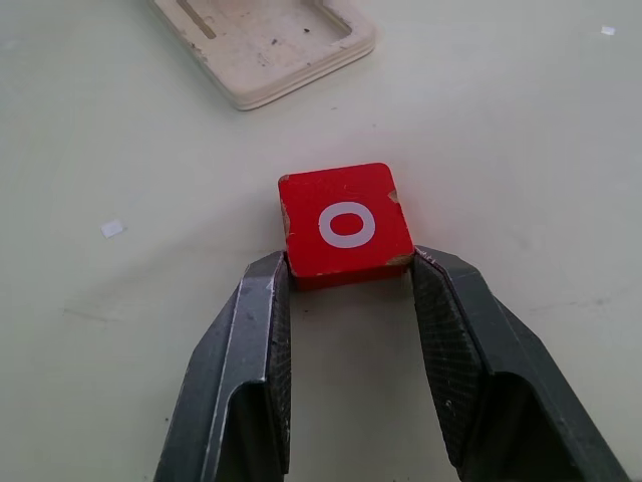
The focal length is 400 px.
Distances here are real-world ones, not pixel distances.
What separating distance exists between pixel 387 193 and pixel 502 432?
0.06m

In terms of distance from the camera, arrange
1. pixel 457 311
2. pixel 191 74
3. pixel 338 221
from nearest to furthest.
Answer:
1. pixel 457 311
2. pixel 338 221
3. pixel 191 74

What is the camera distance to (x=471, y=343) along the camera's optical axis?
6.4 centimetres

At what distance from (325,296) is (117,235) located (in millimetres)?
63

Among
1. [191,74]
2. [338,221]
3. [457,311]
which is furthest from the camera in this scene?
[191,74]

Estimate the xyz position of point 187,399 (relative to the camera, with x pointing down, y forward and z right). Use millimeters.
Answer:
(24, 59, -19)

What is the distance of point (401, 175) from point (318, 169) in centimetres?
2.6

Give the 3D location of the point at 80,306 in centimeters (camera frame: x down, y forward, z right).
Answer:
(1.8, 10.6, -6.3)

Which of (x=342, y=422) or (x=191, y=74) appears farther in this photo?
(x=191, y=74)

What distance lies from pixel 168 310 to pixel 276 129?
6.6 cm

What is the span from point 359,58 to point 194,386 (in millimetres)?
125

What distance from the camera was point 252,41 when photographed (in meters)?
0.14

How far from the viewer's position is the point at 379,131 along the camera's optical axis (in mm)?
128

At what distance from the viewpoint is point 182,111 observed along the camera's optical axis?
134 mm

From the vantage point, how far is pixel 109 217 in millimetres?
117

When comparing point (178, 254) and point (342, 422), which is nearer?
point (342, 422)

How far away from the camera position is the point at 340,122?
0.426 feet

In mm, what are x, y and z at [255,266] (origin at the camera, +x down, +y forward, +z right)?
(6, 89, -14)

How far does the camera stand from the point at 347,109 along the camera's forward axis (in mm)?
132

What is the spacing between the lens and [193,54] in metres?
0.14

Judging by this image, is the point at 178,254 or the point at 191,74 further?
the point at 191,74

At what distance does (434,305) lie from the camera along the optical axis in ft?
0.26

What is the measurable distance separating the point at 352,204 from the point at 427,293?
30 millimetres
